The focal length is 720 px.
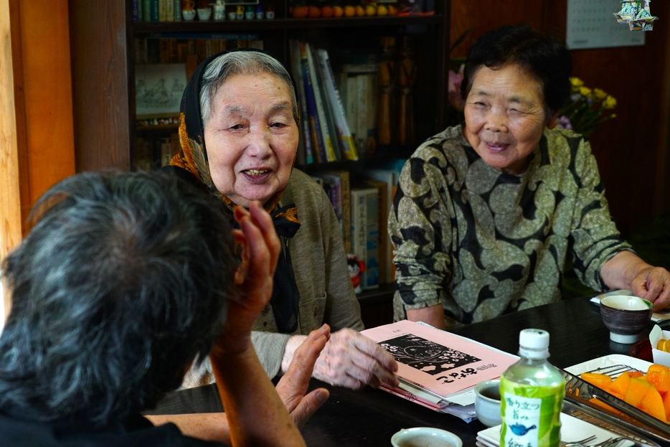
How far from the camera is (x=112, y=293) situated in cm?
67

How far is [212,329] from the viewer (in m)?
0.75

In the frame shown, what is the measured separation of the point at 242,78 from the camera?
5.21 feet

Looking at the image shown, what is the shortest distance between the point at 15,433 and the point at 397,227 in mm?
1439

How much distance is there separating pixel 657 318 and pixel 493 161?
621 millimetres

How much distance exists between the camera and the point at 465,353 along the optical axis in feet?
4.58

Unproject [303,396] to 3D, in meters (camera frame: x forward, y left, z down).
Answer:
(1.10, 0.05, 0.26)

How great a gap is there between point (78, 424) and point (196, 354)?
0.43 feet

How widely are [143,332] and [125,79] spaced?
65.2 inches

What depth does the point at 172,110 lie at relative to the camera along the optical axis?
242cm

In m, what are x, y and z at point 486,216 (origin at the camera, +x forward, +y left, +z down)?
(2.10, -0.44, -0.02)

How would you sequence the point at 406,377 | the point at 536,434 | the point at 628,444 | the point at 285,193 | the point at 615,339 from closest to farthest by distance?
the point at 536,434, the point at 628,444, the point at 406,377, the point at 615,339, the point at 285,193

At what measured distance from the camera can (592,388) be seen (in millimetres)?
1147

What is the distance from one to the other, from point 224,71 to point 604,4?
292 cm

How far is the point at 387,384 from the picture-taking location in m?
1.26

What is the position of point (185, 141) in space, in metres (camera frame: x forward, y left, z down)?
(1.67, 0.35, -0.19)

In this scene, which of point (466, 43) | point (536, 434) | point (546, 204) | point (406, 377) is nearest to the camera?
point (536, 434)

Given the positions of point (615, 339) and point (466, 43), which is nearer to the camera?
point (615, 339)

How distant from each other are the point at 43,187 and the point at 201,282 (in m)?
1.95

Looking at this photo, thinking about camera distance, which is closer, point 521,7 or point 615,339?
point 615,339

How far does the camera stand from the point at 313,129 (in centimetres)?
275

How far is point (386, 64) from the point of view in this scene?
2.89 meters

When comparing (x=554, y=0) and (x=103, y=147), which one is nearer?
(x=103, y=147)
